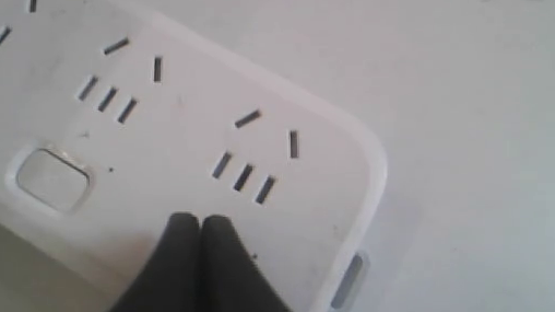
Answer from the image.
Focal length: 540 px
Work out how far the switch at (x=46, y=177) is from the camera's viewpoint.
About 12.4 cm

how much left or right till im lined up with the switch at (x=46, y=177)
3.6 cm to the left

Please estimate how far the power strip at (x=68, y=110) lies ahead of the gripper tips along its pointing axis.
About 2.1 cm

